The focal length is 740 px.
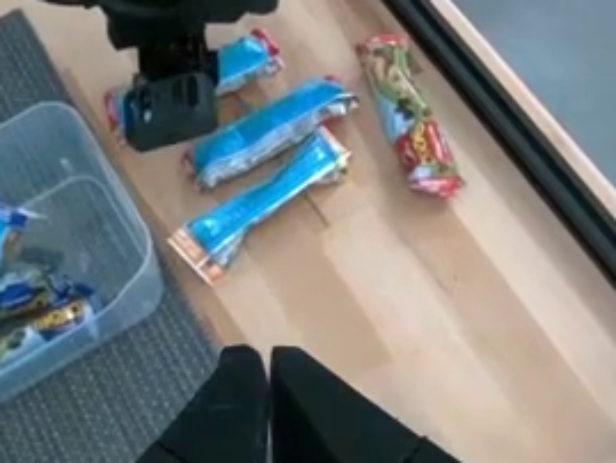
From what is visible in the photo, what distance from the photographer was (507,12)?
1.598 m

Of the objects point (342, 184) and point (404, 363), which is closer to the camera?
point (404, 363)

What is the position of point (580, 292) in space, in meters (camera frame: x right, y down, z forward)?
(0.167, 0.038, 0.490)

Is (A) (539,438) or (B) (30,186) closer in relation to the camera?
(A) (539,438)

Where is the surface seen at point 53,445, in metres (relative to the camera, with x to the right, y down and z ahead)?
(-0.163, 0.137, 0.457)

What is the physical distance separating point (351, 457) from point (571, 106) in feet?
5.056

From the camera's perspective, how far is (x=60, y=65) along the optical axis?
0.569m

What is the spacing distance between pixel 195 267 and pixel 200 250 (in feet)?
0.037

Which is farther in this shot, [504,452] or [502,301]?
[502,301]

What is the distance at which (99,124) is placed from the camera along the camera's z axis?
548 millimetres

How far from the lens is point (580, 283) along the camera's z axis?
1.613ft

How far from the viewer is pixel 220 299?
0.494 metres

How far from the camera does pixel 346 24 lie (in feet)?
1.882

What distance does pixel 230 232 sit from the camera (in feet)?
1.599

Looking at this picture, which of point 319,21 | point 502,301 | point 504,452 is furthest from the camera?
point 319,21

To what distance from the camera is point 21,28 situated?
582mm

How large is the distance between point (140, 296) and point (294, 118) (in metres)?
0.162

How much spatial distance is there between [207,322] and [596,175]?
0.270 metres

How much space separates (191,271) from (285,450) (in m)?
0.417

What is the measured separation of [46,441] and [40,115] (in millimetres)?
209

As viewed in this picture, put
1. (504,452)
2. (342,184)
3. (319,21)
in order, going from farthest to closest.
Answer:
1. (319,21)
2. (342,184)
3. (504,452)

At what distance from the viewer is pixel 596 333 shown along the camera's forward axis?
0.479 meters

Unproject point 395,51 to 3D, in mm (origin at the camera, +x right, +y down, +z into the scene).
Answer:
(59, -126, 542)
